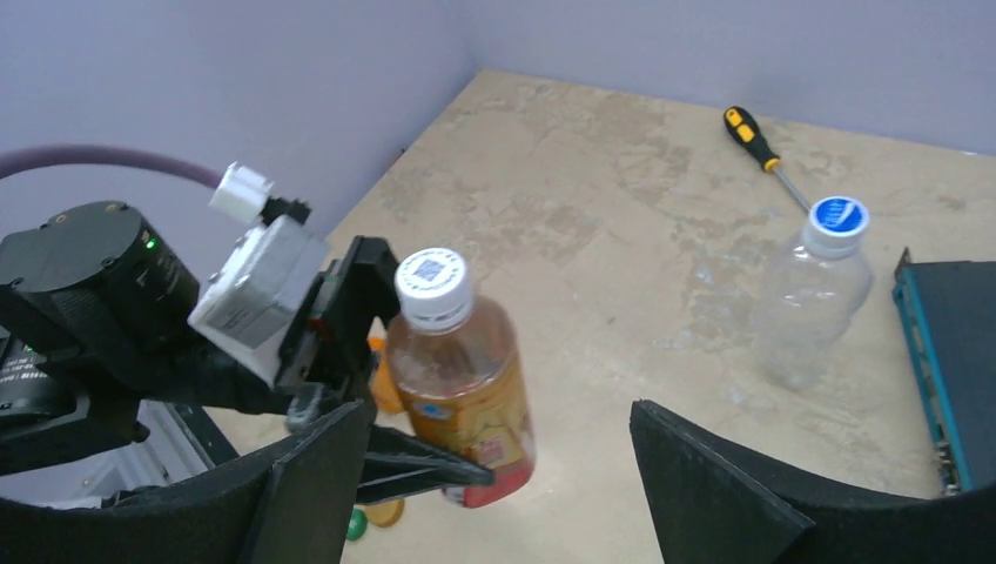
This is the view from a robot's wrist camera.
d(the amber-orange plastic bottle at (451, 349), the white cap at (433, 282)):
1.4 inches.
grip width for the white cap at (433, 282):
1.2 inches.
